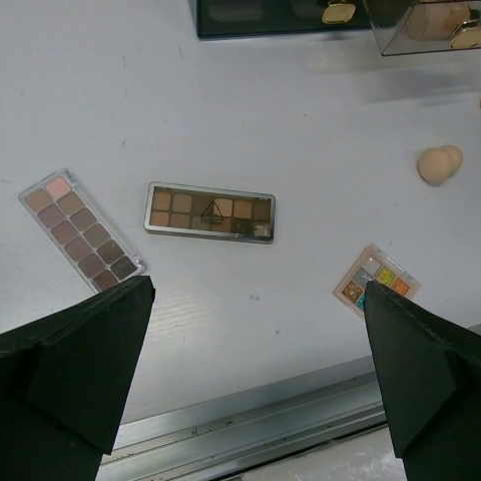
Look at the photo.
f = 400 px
1. Between saying the pink-brown eyeshadow palette at column 58, row 204 is on the photo's right and saying it is on the photo's left, which is the mistake, the second or the first?
The first.
2. Starting above the pink-brown eyeshadow palette at column 58, row 204, does the gripper need to move left in the image to reach the square multicolour palette at column 375, row 266?
No.
3. In a selfie-style mirrored version of this photo, is the square multicolour palette at column 375, row 266 on the left side?
Yes.
